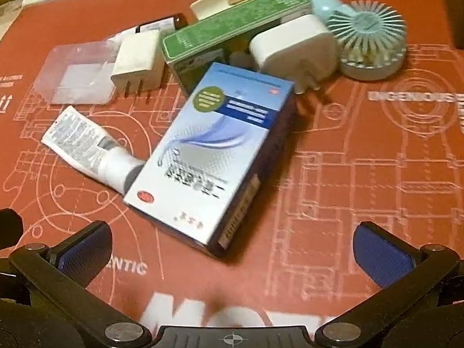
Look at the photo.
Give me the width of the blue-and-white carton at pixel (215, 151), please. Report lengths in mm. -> ~69 millimetres.
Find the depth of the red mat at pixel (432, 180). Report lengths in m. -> ~0.218 metres.
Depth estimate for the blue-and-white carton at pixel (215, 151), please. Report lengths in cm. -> ~22.3 centimetres.
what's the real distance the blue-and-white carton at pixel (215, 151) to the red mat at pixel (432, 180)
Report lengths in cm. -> ~14.2 centimetres.
